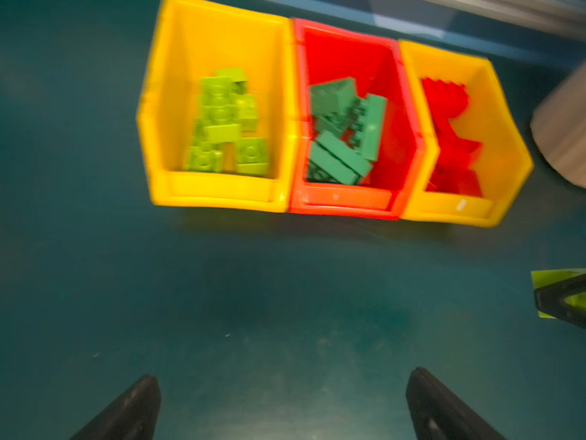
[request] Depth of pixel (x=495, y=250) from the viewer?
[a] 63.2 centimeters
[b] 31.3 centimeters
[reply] b
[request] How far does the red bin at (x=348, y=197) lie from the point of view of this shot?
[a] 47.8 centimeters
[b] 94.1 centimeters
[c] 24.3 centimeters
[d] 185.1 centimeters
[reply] c
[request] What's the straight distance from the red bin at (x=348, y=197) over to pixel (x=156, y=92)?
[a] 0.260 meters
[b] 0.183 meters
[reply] b
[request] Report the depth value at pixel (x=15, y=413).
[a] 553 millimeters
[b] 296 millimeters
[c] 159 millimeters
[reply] c
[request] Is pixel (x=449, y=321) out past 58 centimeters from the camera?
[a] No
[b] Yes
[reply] a
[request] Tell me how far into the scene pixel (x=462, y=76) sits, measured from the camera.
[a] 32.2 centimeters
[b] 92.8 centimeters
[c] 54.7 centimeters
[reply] a
